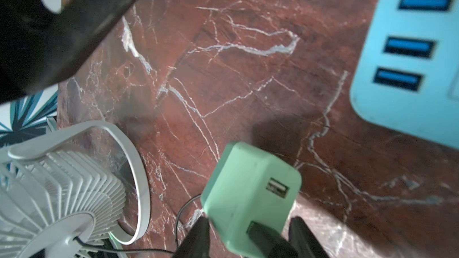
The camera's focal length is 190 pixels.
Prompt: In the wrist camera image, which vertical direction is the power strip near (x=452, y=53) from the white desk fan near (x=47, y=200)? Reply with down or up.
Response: Up

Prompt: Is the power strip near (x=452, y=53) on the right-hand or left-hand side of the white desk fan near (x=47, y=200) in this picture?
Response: Right

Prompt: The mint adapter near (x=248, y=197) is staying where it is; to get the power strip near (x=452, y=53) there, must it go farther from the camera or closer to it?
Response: Farther

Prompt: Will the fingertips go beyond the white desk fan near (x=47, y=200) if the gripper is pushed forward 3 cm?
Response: No

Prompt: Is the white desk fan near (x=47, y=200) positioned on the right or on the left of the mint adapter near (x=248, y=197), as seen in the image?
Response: Left

